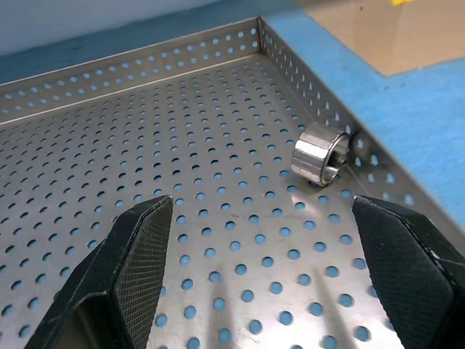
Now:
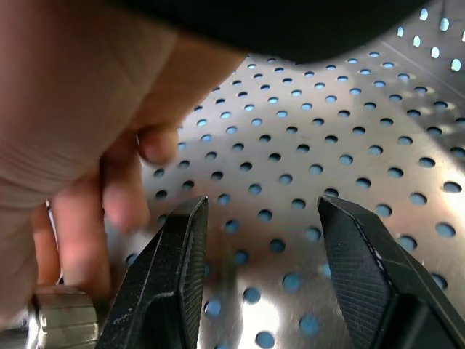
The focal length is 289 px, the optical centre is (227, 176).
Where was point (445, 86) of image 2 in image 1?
[355, 175]
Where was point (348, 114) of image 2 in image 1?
[274, 194]
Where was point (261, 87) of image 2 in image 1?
[212, 160]
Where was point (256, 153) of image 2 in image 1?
[193, 224]
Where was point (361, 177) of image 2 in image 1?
[268, 256]
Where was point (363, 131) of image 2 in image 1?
[282, 212]
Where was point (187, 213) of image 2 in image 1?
on the gripper
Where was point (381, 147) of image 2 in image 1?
[291, 229]
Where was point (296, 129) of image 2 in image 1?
[229, 205]
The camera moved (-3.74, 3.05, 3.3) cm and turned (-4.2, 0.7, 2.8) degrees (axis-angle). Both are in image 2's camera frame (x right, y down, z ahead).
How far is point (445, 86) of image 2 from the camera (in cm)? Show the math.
In image 1: (355, 175)
Lens distortion: small
Corrected for the turn = (355, 175) rotated by (4.2, -0.7, -2.8) degrees = (351, 148)
Disparity in x = 351 - 445 = -94 px
Pixels from centre = 351 - 227 = 124 px
Depth = (focal length * move right - pixels from centre * move ahead) / disparity = (289 * (-3.74) - 124 * 3.3) / (-94) = (-1080.86 - 409.2) / (-94) = -1490.06 / (-94) = 15.9 cm
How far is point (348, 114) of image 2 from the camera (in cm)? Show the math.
In image 1: (274, 194)
Lens distortion: small
Corrected for the turn = (274, 194) rotated by (4.2, -0.7, -2.8) degrees = (271, 171)
Disparity in x = 271 - 348 = -77 px
Pixels from centre = 271 - 227 = 44 px
Depth = (focal length * move right - pixels from centre * move ahead) / disparity = (289 * (-3.74) - 44 * 3.3) / (-77) = (-1080.86 - 145.2) / (-77) = -1226.06 / (-77) = 15.9 cm
